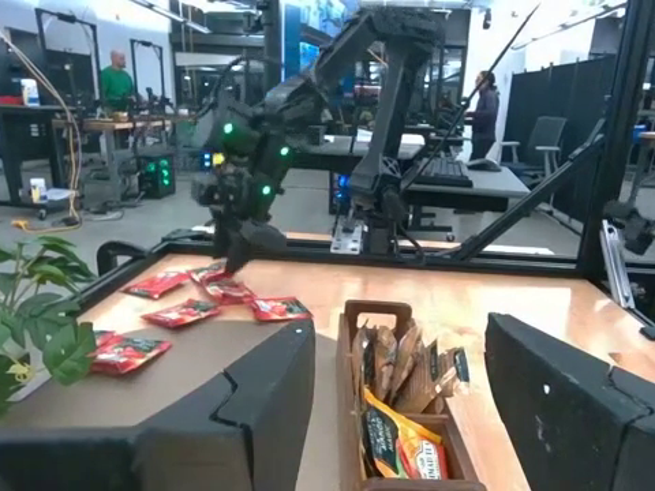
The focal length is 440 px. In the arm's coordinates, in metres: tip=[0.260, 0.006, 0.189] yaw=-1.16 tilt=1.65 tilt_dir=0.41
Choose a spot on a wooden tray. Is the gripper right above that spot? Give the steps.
Wooden tray: at (466, 472)
Where the gripper would land: below the picture
Gap right in the picture: about 0.066 m
Gap up in the picture: about 0.123 m
Picture right, in the arm's axes = (cos(yaw), sin(yaw)) = (cos(-1.16), sin(-1.16)) = (0.399, -0.917)
Picture up, in the arm's axes = (-sin(yaw), cos(yaw)) = (0.917, 0.399)
Move = gap right * picture right + gap up * picture up = 0.066 * (0.399, -0.917) + 0.123 * (0.917, 0.399) = (0.139, -0.011) m
New position = tip + move = (0.260, 0.006) + (0.139, -0.011) = (0.399, -0.005) m
Distance to move = sqrt(0.139^2 + (-0.011)^2) = 0.139 m
Lined up (within 0.02 m)? 0.139 >= 0.02, so no
